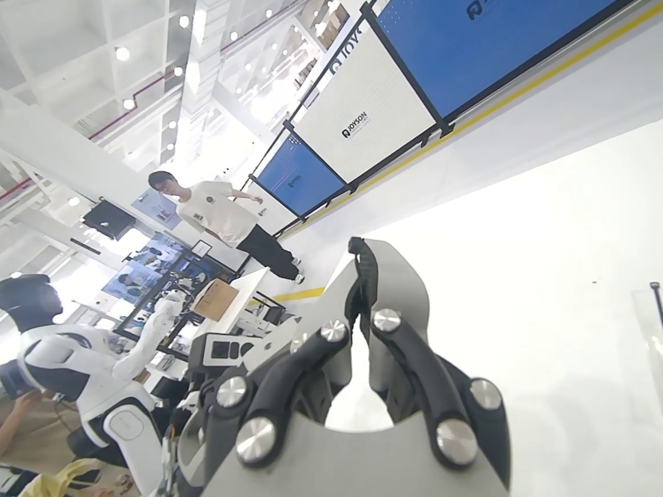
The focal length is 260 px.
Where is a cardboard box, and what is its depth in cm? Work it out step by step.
Location: (212, 302)
Edge pixels: (203, 316), (225, 283)
Apparent span = sqrt((225 - 203)^2 + (316 - 283)^2) = 40 px
Physical span ≈ 24.3 cm
Depth = focal length * physical span / apparent span = 260 * 24.3 / 40 = 157.9 cm
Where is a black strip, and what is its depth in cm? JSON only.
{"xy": [368, 13], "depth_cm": 189.5}
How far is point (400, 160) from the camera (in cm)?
270.4
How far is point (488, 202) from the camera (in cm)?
44.1
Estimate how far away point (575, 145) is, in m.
1.242
